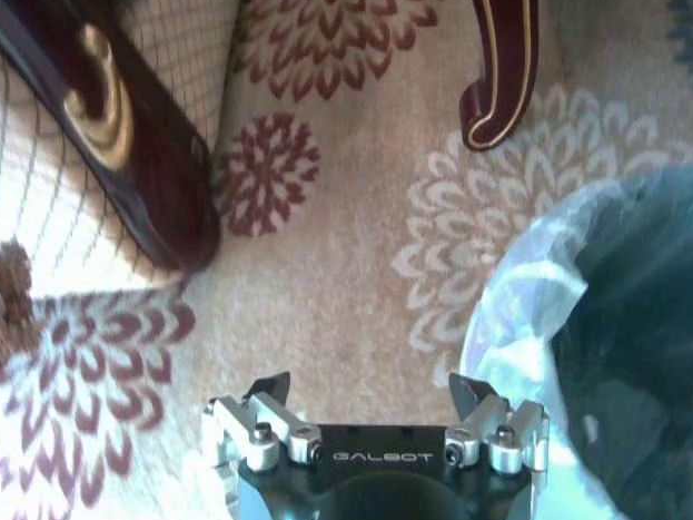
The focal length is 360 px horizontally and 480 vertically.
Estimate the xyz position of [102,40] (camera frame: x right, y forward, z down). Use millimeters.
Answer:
(-281, 421, -190)

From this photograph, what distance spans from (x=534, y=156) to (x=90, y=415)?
822mm

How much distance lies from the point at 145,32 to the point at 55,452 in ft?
1.784

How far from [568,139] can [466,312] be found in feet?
0.908

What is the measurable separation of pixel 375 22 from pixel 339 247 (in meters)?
0.408

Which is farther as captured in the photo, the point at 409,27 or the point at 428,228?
the point at 409,27

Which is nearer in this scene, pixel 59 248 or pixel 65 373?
pixel 59 248

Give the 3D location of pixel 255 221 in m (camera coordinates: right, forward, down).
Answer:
(-0.173, 0.689, -0.055)

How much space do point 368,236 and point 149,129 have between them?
0.344 m

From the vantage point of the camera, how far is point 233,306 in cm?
63.6

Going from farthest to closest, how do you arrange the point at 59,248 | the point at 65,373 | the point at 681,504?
the point at 65,373
the point at 59,248
the point at 681,504

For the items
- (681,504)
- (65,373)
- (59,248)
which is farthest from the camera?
(65,373)

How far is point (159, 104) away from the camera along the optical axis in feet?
1.736

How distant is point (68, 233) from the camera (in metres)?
0.486

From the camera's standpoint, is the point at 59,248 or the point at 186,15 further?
the point at 186,15

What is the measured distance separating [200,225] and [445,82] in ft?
1.586

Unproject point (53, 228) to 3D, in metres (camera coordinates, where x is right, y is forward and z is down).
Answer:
(-0.387, 0.481, -0.031)

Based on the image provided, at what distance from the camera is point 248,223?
0.691 meters

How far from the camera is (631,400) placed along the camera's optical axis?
438 millimetres

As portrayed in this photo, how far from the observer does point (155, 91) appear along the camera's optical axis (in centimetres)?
52.2

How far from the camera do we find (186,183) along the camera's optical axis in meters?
0.573

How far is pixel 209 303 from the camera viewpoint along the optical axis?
2.136 ft

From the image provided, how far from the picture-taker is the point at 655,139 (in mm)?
539
